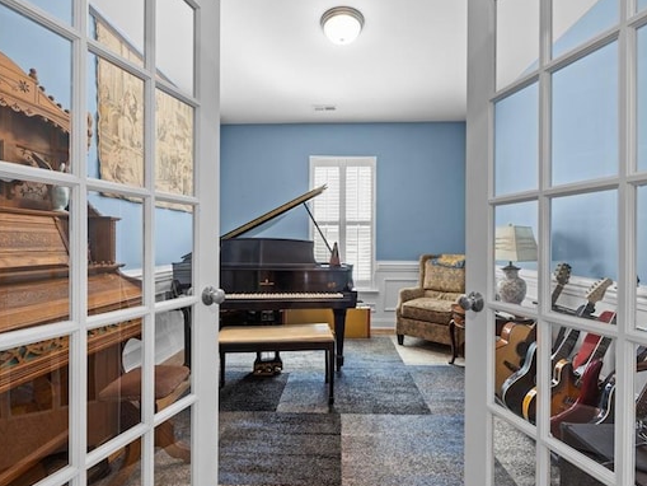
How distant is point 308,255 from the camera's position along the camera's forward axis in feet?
10.8

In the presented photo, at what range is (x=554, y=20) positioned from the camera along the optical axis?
3.00 feet

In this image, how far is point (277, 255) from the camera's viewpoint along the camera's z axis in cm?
320

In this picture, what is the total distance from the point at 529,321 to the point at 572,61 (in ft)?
2.26

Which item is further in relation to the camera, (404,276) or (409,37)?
(404,276)

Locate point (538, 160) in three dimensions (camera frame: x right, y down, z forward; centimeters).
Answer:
(60, -23, 95)

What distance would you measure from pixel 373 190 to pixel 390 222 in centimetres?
49

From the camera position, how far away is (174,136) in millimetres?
1123

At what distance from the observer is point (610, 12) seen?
0.79m

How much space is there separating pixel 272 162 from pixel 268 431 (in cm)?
353

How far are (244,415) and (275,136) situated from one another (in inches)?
141

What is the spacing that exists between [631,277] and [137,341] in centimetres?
122

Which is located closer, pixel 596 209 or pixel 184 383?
pixel 596 209

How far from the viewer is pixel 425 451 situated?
6.05 ft

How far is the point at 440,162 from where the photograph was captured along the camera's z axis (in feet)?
15.3

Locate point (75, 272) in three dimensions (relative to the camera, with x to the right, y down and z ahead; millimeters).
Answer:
(-570, 69, 821)

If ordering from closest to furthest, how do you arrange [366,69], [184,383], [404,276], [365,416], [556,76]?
[556,76], [184,383], [365,416], [366,69], [404,276]

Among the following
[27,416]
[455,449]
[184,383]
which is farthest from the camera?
[455,449]

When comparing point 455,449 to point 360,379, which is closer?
point 455,449

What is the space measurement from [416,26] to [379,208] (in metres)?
2.43

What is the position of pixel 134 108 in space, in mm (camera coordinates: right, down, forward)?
(-526, -372, 993)

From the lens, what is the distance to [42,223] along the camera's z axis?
0.78 meters

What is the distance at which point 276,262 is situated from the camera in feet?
10.4
